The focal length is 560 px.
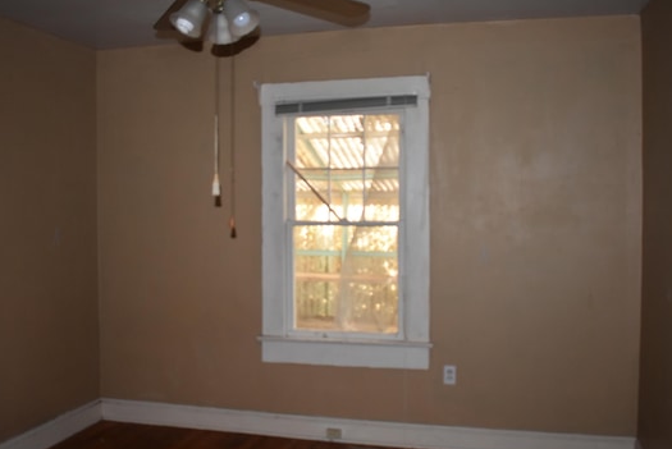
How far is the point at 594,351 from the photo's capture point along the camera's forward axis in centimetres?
320

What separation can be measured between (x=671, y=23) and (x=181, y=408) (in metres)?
3.63

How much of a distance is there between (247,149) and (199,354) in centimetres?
143

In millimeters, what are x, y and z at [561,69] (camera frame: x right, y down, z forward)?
(1310, -900, 3218)

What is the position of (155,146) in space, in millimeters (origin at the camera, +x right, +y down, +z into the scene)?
(-1237, -535, 3828)

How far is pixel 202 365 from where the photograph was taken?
3.77 metres

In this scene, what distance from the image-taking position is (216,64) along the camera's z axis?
370 cm

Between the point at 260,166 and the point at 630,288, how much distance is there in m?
2.34

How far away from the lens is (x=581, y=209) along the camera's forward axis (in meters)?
3.21

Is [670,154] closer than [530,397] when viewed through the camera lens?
Yes

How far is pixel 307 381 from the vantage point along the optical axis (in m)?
3.60

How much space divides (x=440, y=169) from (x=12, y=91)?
2.56 metres

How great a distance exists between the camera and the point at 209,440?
3.58 meters

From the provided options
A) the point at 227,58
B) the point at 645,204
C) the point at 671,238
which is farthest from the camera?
the point at 227,58

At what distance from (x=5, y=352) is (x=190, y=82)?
2.00 metres

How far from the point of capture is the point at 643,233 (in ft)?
10.2

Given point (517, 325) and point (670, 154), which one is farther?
point (517, 325)

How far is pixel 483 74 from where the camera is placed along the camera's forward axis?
10.9 feet

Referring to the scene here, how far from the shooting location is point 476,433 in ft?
11.0

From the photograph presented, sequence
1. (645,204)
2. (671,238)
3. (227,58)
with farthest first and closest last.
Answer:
1. (227,58)
2. (645,204)
3. (671,238)

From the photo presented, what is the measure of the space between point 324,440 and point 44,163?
97.3 inches

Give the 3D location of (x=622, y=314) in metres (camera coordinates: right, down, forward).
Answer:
(1.64, 0.51, 3.17)
